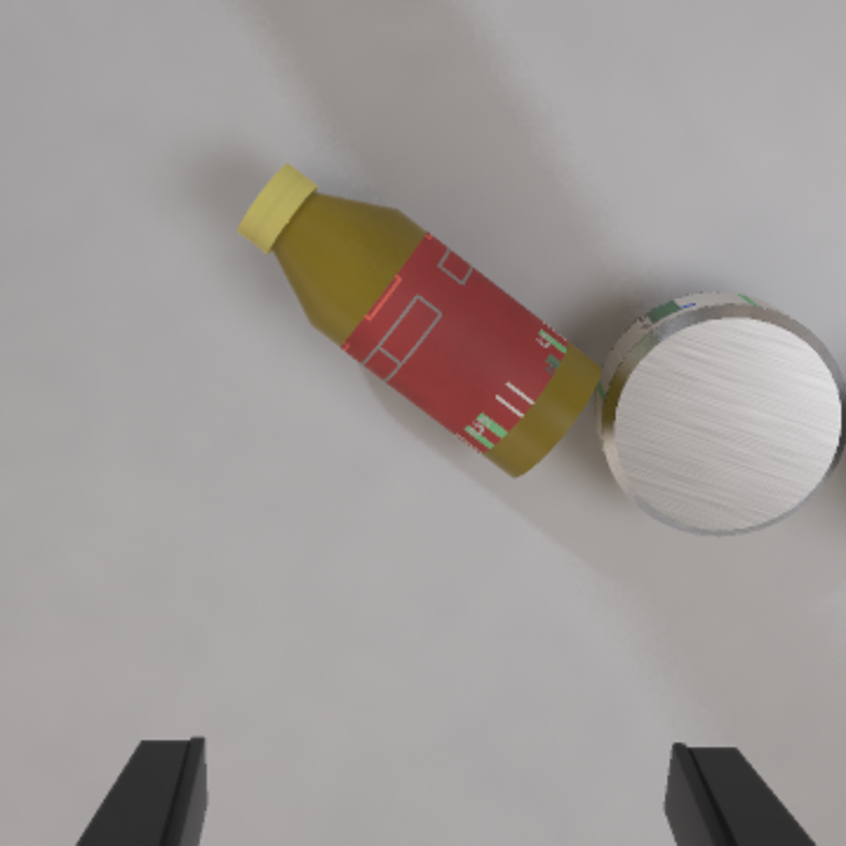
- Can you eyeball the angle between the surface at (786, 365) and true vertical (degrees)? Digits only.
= 90
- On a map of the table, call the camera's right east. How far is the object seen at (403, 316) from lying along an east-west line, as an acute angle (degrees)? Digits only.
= 38
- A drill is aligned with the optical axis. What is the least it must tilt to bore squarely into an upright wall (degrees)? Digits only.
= 74
